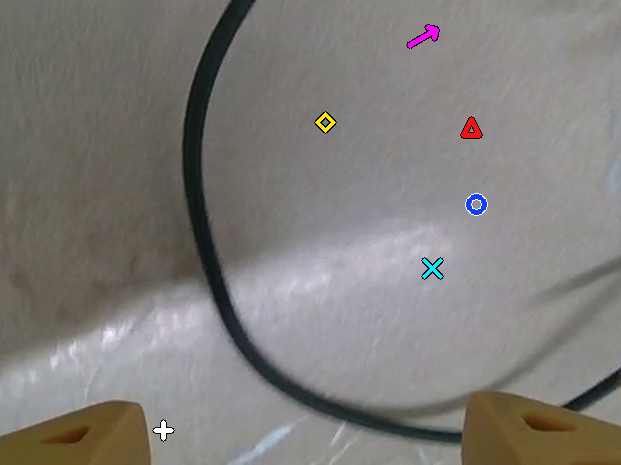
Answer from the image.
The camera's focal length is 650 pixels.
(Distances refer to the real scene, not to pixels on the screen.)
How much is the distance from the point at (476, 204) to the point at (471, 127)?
roughly 1.7 cm

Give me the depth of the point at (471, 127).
roughly 13.2 cm

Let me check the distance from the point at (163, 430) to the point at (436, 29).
roughly 9.2 cm

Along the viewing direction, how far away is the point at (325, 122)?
roughly 11.9 cm

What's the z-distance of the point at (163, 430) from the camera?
roughly 12.7 cm

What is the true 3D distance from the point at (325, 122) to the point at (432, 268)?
roughly 4.1 cm

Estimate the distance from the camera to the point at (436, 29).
roughly 12.2 cm

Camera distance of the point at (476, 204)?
roughly 13.8 cm

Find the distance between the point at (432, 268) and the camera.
roughly 13.9 cm

